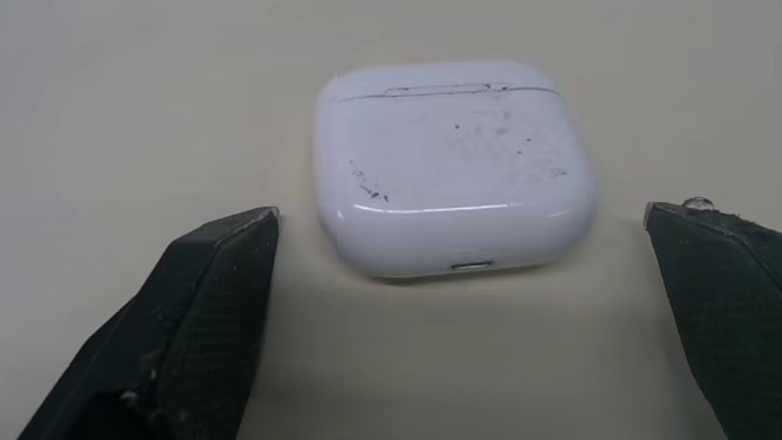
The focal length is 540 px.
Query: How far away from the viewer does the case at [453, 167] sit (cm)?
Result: Somewhere near 9.1 centimetres.
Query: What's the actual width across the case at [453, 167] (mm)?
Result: Maybe 47 millimetres.
